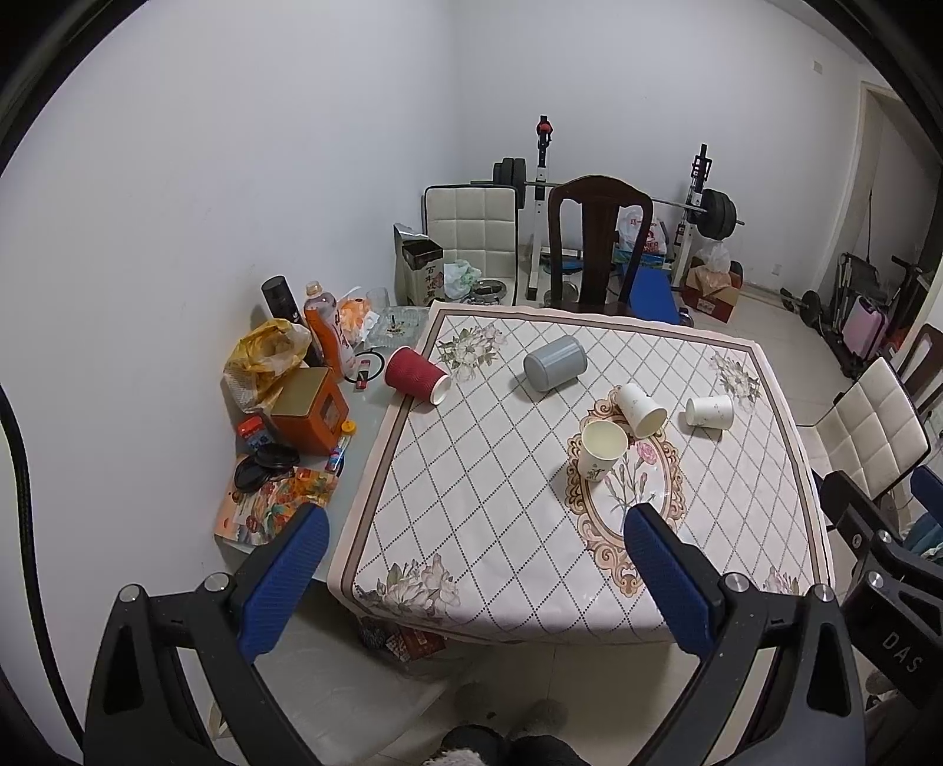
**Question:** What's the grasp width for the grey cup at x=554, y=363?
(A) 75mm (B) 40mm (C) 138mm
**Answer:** A

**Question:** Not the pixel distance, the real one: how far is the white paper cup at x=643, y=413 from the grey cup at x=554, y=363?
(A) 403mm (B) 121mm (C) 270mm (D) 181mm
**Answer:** D

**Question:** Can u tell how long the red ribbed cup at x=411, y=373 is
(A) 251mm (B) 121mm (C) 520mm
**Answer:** B

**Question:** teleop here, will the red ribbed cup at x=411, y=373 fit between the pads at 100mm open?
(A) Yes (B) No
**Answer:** A

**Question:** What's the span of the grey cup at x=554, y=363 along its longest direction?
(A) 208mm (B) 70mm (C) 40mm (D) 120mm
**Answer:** D

